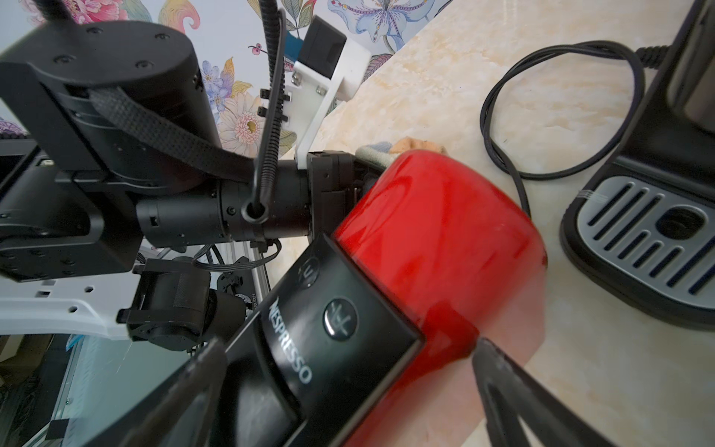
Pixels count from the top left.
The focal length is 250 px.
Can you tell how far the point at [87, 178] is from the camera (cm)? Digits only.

12.0

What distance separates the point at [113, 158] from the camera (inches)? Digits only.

4.5

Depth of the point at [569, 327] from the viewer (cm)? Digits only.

20.3

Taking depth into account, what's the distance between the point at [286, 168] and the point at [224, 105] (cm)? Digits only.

42.6

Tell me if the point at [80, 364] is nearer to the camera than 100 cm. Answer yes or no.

yes

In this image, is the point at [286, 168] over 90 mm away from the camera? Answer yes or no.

yes

